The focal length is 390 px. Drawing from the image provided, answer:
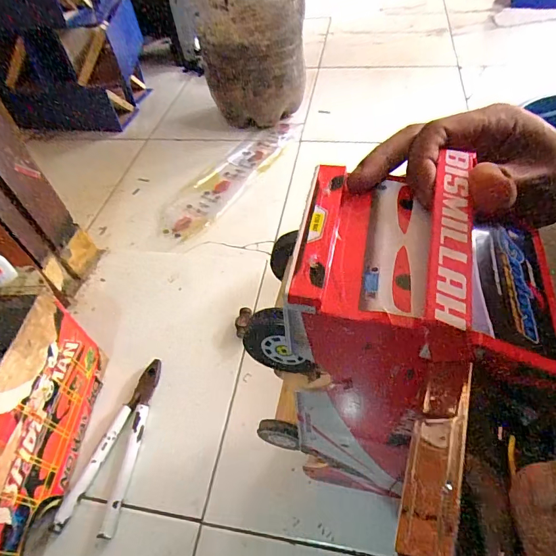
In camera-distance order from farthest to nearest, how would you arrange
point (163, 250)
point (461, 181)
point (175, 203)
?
point (175, 203), point (163, 250), point (461, 181)

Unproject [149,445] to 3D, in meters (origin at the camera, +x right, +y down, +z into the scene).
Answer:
(-0.163, 0.212, 0.499)

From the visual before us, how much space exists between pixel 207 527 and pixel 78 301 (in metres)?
0.411

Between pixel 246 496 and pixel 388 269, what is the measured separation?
38.7cm

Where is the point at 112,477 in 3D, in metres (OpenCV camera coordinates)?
(-0.201, 0.242, 0.478)

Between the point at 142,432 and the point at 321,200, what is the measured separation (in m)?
0.426

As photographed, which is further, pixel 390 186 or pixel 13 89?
pixel 13 89

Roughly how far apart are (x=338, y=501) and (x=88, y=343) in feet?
1.228

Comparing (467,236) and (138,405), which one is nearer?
(467,236)

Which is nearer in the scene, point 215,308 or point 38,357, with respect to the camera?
point 38,357

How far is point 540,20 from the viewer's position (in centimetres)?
122.7

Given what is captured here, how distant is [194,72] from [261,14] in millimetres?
470

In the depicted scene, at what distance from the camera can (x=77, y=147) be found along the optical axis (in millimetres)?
981

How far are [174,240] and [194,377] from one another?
0.291 meters

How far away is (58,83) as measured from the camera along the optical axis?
0.903 m

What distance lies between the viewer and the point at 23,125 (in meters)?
0.975

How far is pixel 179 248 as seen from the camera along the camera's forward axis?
2.393 ft

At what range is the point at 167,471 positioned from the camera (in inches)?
19.03

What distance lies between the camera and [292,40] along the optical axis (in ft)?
2.763

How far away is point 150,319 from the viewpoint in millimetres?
633

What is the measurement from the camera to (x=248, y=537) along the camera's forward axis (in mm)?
432

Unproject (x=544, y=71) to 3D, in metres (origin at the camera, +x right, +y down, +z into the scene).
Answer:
(0.909, -0.705, 1.345)

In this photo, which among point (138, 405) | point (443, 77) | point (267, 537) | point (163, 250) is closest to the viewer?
point (267, 537)
